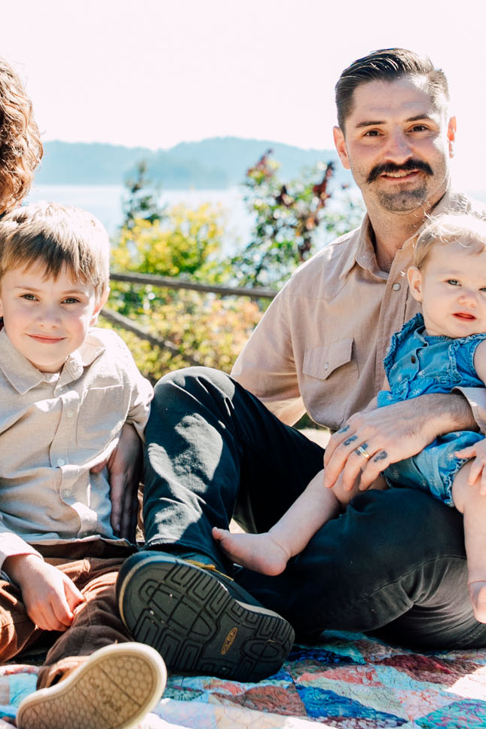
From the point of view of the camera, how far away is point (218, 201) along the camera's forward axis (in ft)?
30.5

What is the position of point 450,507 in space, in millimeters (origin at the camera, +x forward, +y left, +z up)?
(2677, -489, -333)

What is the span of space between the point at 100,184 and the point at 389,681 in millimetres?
36962

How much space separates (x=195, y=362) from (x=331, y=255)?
14.4ft

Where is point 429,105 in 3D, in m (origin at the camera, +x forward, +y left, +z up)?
(3.15, -0.55, 0.76)

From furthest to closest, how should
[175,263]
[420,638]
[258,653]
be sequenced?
1. [175,263]
2. [420,638]
3. [258,653]

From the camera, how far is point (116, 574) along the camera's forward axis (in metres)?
2.53

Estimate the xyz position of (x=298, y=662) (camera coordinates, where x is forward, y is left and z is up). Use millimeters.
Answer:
(2810, -132, -731)

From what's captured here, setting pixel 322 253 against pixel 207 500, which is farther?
pixel 322 253

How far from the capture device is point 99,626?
2384mm

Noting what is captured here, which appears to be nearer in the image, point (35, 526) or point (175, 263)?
point (35, 526)

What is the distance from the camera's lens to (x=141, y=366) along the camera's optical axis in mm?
7748

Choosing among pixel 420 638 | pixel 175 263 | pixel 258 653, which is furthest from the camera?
pixel 175 263

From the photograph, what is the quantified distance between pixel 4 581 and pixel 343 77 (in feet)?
5.86

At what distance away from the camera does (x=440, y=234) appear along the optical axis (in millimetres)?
2852

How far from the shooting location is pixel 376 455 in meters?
2.72

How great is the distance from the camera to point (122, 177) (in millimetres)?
10424

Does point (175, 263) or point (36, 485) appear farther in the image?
point (175, 263)

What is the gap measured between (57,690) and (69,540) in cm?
80

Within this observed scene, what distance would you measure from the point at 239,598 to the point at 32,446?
2.30ft

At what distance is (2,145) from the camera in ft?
9.83

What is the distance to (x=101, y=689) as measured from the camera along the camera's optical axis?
76.7 inches

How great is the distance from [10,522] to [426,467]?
1.05 metres
